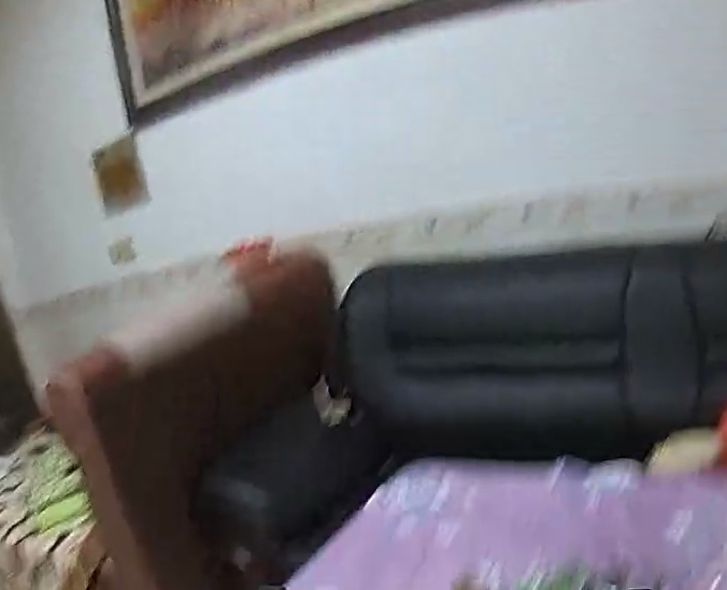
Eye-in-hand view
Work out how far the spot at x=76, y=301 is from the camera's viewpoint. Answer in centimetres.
~297.8 centimetres

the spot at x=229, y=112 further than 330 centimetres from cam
no

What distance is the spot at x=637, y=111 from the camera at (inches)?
~62.5 inches

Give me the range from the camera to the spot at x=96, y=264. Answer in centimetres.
~285.0 centimetres

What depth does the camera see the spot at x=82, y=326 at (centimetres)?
~301.7 centimetres

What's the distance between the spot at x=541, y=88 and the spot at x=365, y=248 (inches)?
~29.7 inches

